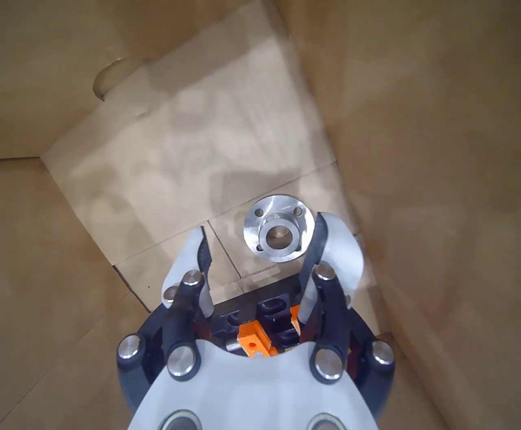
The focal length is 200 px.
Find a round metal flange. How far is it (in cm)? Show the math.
Position in the image: (278, 232)
Edge pixels: (265, 258), (292, 196)
Size in pixels = √((292 − 265)² + (258 − 196)²) = 68 px
Actual size ≈ 5.5 cm
Distance = focal length × actual size / size in pixels = 200 × 5.5 / 68 = 16.2 cm
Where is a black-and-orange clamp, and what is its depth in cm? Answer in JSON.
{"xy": [257, 327], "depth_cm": 15.8}
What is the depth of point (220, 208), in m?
0.17
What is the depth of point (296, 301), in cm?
17.2
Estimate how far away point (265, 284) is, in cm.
19.1
